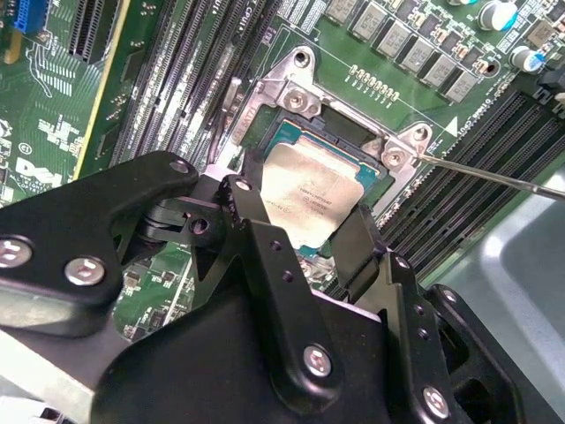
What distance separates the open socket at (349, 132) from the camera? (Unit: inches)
5.5
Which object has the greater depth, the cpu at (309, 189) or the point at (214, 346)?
cpu at (309, 189)
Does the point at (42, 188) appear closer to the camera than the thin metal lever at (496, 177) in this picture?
no
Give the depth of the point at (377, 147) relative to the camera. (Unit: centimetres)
14.2
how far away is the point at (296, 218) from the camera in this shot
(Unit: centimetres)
15.1
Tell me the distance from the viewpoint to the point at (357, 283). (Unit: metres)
0.127
